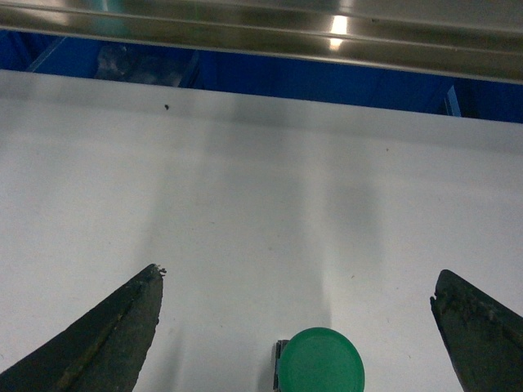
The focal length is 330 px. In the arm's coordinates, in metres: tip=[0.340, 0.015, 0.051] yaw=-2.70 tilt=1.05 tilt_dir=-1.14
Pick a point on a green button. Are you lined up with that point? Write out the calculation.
Green button: at (322, 359)
Going straight down, the gripper lands at: (278, 335)
Error right in the picture ≈ 0.015 m
Error up in the picture ≈ -0.019 m
Picture right, in the arm's axes = (cos(yaw), sin(yaw)) = (cos(-2.70), sin(-2.70)) = (-0.904, -0.427)
Picture up, in the arm's axes = (-sin(yaw), cos(yaw)) = (0.427, -0.904)
Move = error right × picture right + error up × picture up = 0.015 × (-0.904, -0.427) + (-0.019) × (0.427, -0.904) = (-0.022, 0.011) m
New position = tip + move = (0.340, 0.015) + (-0.022, 0.011) = (0.318, 0.026) m
Length of the move = √((-0.022)² + 0.011²) = 0.025 m
Lined up (within 0.02 m)? 0.025 ≥ 0.02, so no
